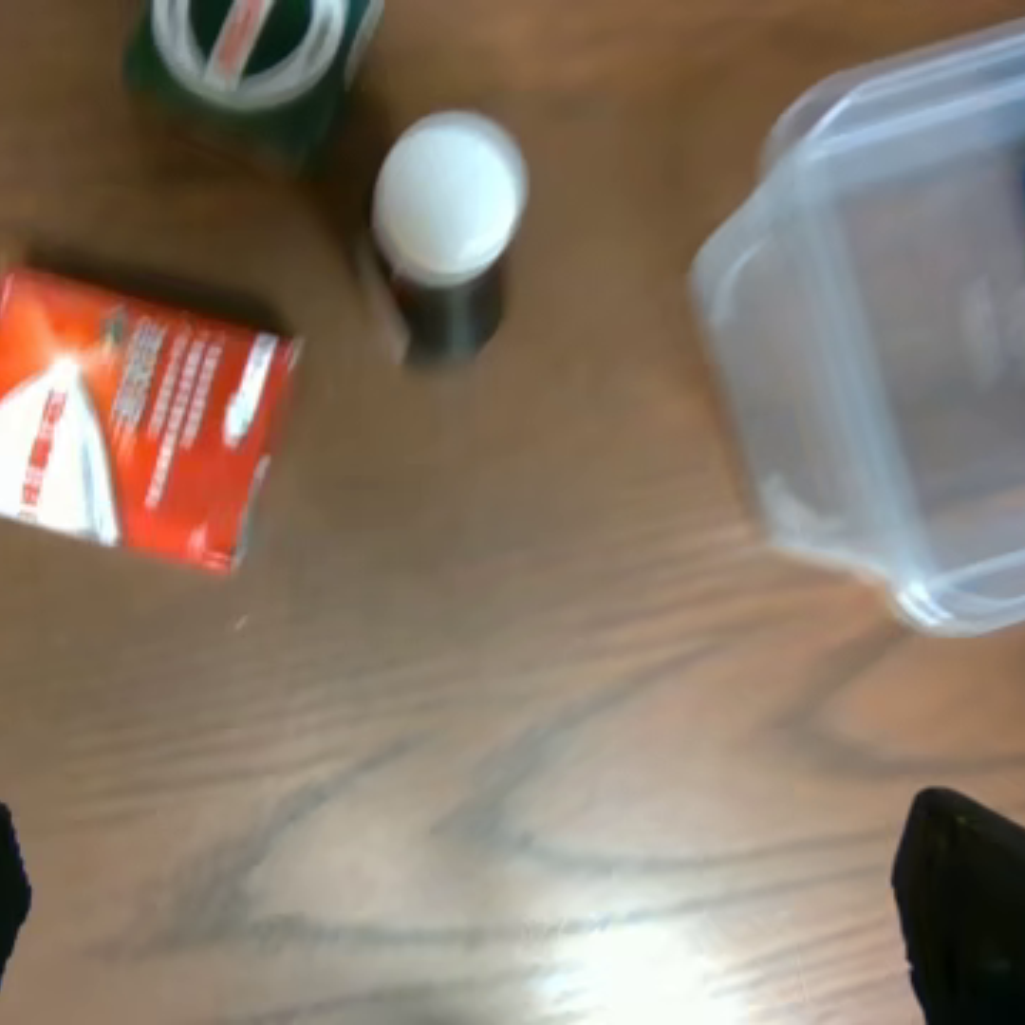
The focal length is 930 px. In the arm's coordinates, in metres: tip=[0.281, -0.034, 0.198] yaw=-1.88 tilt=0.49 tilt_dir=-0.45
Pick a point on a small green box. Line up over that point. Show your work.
Small green box: at (243, 61)
Going straight down, the gripper lands at: (384, 634)
Error right in the image ≈ -0.044 m
Error up in the image ≈ 0.171 m
Image right, in the arm's axes = (cos(yaw), sin(yaw)) = (cos(-1.88), sin(-1.88)) = (-0.304, -0.953)
Image up, in the arm's axes = (-sin(yaw), cos(yaw)) = (0.953, -0.304)
Move = error right × image right + error up × image up = -0.044 × (-0.304, -0.953) + 0.171 × (0.953, -0.304) = (0.176, -0.010) m
Target = tip + move = (0.281, -0.034) + (0.176, -0.010) = (0.457, -0.044) m
Distance to move = √(0.176² + (-0.010)²) = 0.176 m
Already lined up (within 0.02 m)? 0.176 ≥ 0.02, so no
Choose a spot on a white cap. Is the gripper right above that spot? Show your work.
White cap: at (451, 175)
Going straight down, the gripper lands at: (384, 634)
Error right in the image ≈ 0.010 m
Error up in the image ≈ 0.105 m
Image right, in the arm's axes = (cos(yaw), sin(yaw)) = (cos(-1.88), sin(-1.88)) = (-0.304, -0.953)
Image up, in the arm's axes = (-sin(yaw), cos(yaw)) = (0.953, -0.304)
Move = error right × image right + error up × image up = 0.010 × (-0.304, -0.953) + 0.105 × (0.953, -0.304) = (0.097, -0.041) m
Target = tip + move = (0.281, -0.034) + (0.097, -0.041) = (0.378, -0.075) m
Distance to move = √(0.097² + (-0.041)²) = 0.105 m
Lined up (within 0.02 m)? 0.105 ≥ 0.02, so no
